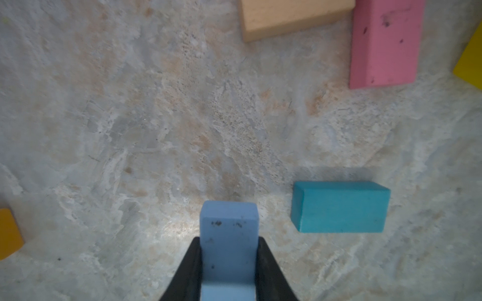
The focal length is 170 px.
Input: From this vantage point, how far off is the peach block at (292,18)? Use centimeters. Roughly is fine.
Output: 9
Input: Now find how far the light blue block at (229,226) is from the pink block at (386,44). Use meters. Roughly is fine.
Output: 0.13
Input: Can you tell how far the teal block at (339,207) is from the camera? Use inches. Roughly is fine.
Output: 4
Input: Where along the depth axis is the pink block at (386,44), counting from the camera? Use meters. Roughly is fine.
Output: 0.10
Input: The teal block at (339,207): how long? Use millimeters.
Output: 63
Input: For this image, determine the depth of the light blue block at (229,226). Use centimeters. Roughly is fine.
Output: 8
